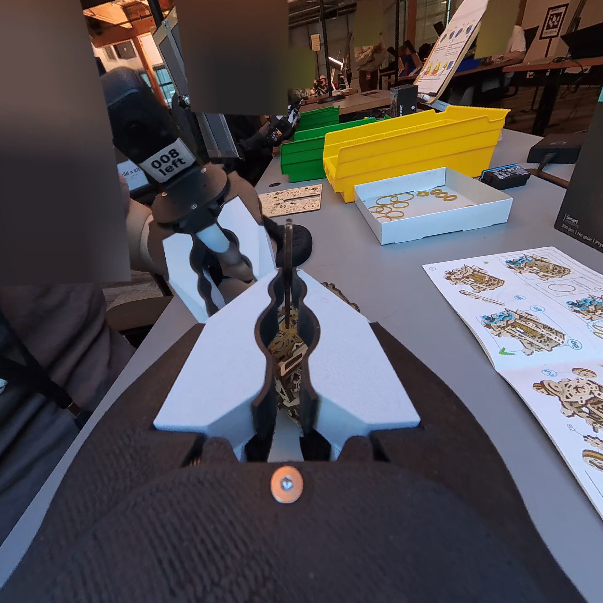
The Euclidean distance from the model at 288,363 to the strip at 288,246 measures 8 cm.
Of the strip at 288,246 and the model at 288,363, nearest the camera position is the strip.
Point 583,109 is more remote from the camera than point 255,139 by 226 cm.
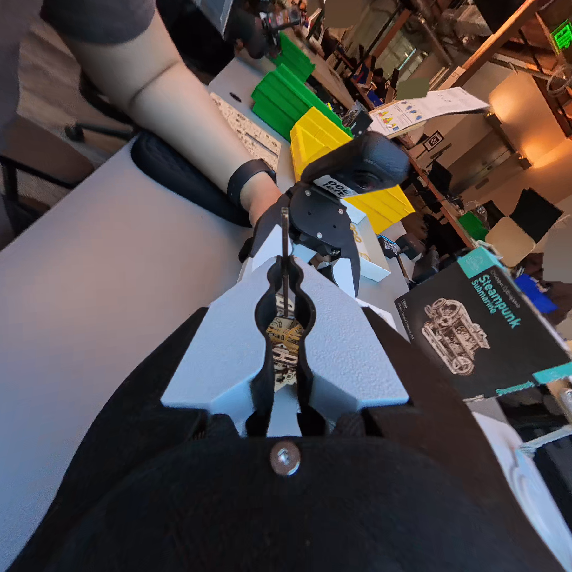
The Euclidean distance from the stick at 284,235 to point 3,267 measures 20 cm.
Of the black box at 479,331 and the stick at 284,235, nearest the camera position is the stick.
Point 537,191 is more remote from the camera than the model at 284,337 by 453 cm.
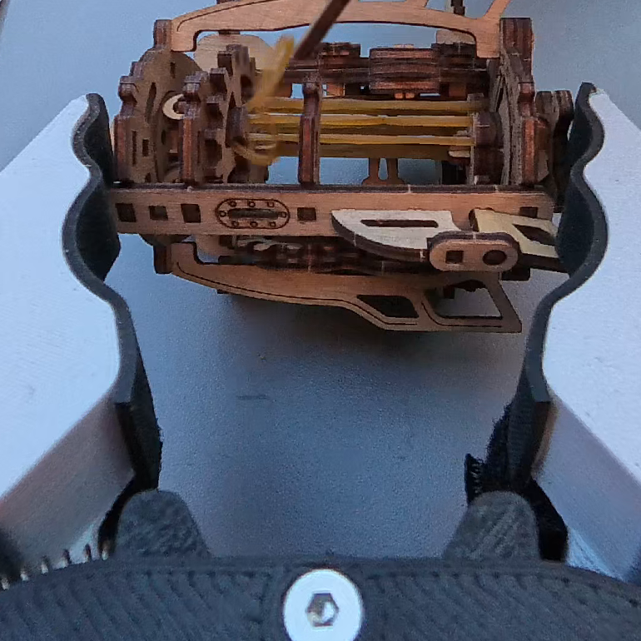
The Euclidean distance from the small wooden model at 336,151 to point 302,533 measures 9 cm.
Of point 302,533 and the small wooden model at 336,151, nearest the camera position is the small wooden model at 336,151.
Point 511,208 is more remote from the camera than point 77,450 by 4 cm.
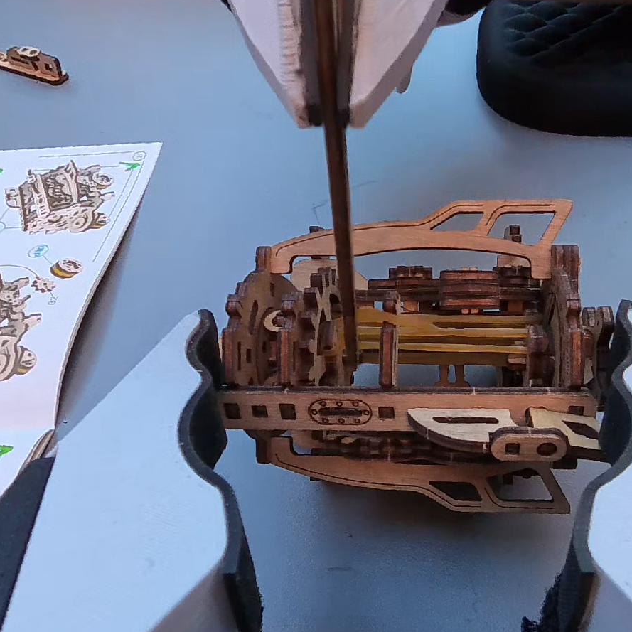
The Euclidean distance from point 510,575 to point 416,18 measures 14 cm.
Of the thin wooden stick at 334,182 and point 419,287, nearest the camera position is the thin wooden stick at 334,182.
Point 510,575 is more remote from the camera than point 317,84 by 6 cm.
